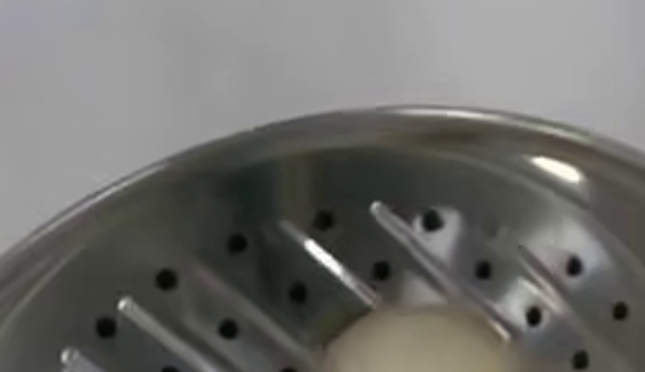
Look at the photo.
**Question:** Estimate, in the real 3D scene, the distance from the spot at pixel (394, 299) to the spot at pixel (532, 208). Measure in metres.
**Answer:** 0.056 m

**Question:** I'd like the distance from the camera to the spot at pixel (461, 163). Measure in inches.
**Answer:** 9.4 in

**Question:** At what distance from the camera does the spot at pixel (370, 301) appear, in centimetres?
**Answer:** 23.7 cm

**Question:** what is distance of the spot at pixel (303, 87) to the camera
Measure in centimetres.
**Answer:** 38.1 cm

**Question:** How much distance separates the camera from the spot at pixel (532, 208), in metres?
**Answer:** 0.243 m

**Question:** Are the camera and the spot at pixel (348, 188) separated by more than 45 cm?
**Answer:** No

